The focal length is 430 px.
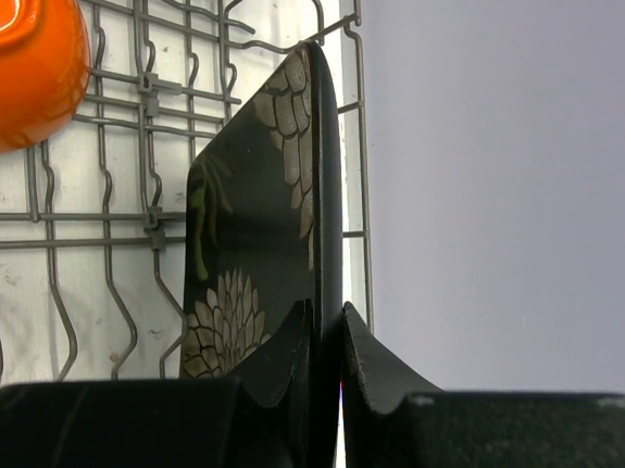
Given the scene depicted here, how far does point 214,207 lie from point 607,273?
25.4cm

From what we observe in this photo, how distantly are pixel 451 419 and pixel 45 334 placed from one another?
0.25 m

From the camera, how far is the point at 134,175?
10.29 inches

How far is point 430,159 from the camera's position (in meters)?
0.37

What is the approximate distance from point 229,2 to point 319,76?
0.22m

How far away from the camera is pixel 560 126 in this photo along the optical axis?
0.29 meters

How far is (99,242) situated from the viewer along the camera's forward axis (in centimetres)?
24.6

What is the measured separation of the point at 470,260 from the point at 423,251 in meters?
0.04

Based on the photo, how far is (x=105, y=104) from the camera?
25.3cm

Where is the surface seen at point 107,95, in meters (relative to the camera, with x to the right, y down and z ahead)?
(-0.119, -0.081, 0.254)

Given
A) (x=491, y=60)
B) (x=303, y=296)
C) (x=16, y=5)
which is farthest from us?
(x=491, y=60)

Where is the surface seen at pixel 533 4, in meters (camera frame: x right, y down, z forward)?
(0.160, -0.166, 0.307)

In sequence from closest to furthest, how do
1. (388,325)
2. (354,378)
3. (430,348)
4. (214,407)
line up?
(214,407), (354,378), (430,348), (388,325)

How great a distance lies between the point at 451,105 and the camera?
355 mm

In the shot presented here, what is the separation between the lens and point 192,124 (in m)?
0.28

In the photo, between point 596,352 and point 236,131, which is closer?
point 236,131

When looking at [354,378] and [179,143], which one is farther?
[179,143]

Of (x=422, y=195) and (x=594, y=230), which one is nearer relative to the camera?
(x=594, y=230)

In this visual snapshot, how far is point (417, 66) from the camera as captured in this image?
378 mm

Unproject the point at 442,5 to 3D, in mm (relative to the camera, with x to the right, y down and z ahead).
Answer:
(110, -192, 361)

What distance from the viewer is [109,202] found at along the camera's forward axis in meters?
0.25

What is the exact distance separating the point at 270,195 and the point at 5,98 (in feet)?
0.40

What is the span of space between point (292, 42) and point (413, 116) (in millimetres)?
122
